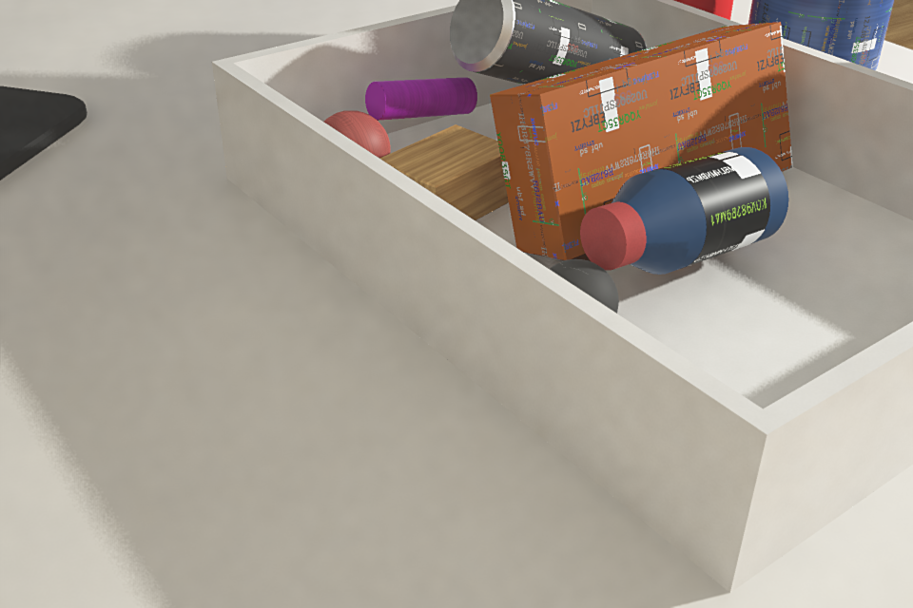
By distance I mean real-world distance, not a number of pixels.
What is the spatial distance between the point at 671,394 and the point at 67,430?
10.04 inches

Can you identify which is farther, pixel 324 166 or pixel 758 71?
pixel 758 71

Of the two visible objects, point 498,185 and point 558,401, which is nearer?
point 558,401

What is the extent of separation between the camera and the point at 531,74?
0.61 m

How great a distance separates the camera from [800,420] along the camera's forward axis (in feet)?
1.10

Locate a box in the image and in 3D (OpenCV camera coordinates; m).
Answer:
(635, 125), at (0.094, -0.093, 0.537)

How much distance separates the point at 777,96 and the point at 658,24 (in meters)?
0.13

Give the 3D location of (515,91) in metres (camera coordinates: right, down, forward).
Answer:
(0.030, -0.108, 0.522)

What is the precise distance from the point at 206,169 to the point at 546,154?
0.793ft

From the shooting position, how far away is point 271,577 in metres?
0.37

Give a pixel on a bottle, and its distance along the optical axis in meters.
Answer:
(688, 212), 0.476 meters

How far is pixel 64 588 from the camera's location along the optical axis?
368 mm

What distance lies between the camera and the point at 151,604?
0.36 m

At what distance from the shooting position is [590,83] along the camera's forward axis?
514 millimetres

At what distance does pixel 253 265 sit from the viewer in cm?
54.9

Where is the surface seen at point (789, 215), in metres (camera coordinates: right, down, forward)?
(0.192, -0.051, 0.593)

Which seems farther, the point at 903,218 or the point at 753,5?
the point at 753,5

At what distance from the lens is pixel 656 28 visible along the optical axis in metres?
0.70
